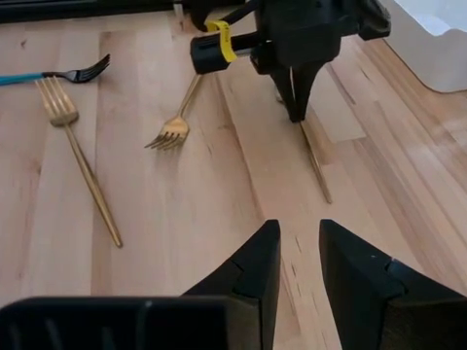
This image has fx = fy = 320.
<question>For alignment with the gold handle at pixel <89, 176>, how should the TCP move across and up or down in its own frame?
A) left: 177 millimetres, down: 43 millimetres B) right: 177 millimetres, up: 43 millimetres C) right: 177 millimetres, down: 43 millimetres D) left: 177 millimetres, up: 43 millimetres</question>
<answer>A</answer>
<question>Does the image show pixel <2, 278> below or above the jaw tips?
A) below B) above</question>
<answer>A</answer>
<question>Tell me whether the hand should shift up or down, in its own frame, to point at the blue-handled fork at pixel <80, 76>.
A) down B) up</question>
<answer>B</answer>
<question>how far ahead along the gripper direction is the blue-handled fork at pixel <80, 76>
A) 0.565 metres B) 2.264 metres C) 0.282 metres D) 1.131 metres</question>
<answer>C</answer>
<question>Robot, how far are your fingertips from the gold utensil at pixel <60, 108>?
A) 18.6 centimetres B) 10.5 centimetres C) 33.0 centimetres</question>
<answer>C</answer>
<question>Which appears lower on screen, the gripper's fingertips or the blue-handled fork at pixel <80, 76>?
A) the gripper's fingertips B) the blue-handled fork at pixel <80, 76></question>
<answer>A</answer>
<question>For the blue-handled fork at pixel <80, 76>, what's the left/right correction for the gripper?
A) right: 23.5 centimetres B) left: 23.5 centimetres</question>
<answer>B</answer>
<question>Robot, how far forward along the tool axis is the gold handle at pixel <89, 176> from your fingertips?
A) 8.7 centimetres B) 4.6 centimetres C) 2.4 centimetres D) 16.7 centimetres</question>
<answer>D</answer>
